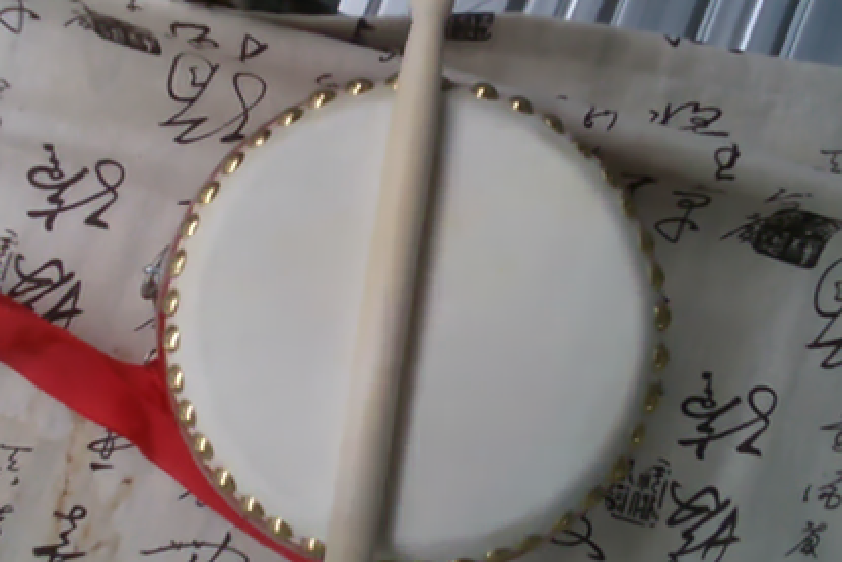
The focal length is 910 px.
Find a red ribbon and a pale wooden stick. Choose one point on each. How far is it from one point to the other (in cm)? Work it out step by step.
Red ribbon: at (110, 390), depth ≈ 38.7 cm
Pale wooden stick: at (412, 126), depth ≈ 28.2 cm
Gap in the image plane ≈ 15.0 cm
Depth gap = 38.7 - 28.2 = 10.5 cm
Total distance = √(gap in the image plane² + depth gap²) = √(15.0² + 10.5²) = 18.3 cm
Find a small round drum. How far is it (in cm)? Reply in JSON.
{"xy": [540, 358], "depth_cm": 28.8}
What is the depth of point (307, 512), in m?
0.286
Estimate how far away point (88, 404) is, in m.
0.389
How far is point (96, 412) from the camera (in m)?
0.389
